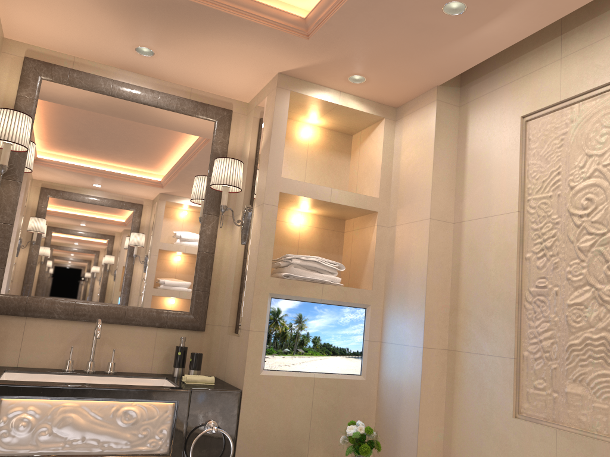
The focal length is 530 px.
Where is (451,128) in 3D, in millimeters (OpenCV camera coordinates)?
(777, -528, 2795)

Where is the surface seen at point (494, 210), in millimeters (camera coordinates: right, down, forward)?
(888, -85, 2479)

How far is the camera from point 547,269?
86.1 inches

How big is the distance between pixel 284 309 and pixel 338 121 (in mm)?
1221

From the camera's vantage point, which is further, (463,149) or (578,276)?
(463,149)

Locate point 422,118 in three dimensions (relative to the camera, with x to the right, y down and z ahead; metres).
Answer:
(0.64, -0.60, 2.87)

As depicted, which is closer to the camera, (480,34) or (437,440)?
(480,34)

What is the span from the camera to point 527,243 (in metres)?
2.30

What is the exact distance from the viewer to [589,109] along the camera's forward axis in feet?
6.97

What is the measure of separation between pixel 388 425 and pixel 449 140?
1.51m

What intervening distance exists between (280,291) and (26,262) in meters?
1.27

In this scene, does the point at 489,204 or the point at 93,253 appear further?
the point at 93,253

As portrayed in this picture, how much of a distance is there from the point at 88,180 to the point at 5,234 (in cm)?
48

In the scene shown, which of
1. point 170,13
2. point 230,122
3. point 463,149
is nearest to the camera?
point 170,13

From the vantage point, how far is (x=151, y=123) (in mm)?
2976

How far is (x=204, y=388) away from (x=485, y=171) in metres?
1.70

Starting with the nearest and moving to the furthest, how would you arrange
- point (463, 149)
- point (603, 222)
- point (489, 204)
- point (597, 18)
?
point (603, 222) → point (597, 18) → point (489, 204) → point (463, 149)

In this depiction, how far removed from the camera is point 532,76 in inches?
94.4

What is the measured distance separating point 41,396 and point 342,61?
203cm

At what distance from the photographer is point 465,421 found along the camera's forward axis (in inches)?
95.6

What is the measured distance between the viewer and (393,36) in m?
2.37

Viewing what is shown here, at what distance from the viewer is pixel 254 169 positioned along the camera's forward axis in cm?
291

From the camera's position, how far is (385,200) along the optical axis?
119 inches
